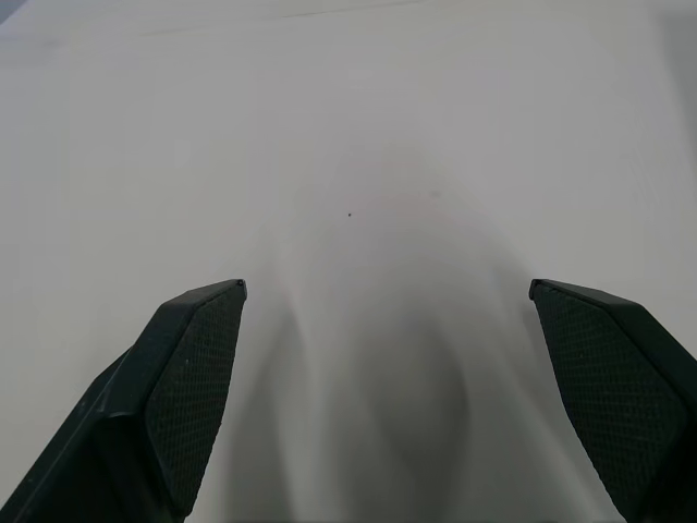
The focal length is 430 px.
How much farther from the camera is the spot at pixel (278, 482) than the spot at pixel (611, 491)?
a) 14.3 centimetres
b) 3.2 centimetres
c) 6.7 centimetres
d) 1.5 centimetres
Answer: b) 3.2 centimetres
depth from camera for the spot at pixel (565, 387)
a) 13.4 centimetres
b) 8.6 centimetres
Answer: b) 8.6 centimetres
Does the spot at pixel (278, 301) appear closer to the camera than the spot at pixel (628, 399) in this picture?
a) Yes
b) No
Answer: b) No
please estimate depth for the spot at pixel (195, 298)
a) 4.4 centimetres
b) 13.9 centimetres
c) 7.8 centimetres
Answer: c) 7.8 centimetres
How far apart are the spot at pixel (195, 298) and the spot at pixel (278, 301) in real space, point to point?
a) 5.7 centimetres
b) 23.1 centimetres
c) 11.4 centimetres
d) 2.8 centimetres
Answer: a) 5.7 centimetres
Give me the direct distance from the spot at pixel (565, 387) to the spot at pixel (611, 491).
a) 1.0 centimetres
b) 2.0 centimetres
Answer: b) 2.0 centimetres
